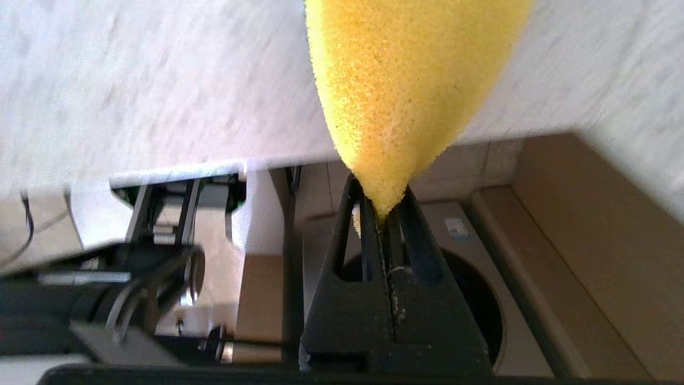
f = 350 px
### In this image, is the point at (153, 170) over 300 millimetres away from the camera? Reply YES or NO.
NO

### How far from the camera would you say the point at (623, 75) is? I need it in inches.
About 5.2 inches.

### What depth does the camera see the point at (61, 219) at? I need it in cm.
About 125.3 centimetres.

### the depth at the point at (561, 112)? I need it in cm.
It's 15.1 centimetres away.

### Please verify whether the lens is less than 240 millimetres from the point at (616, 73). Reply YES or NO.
YES

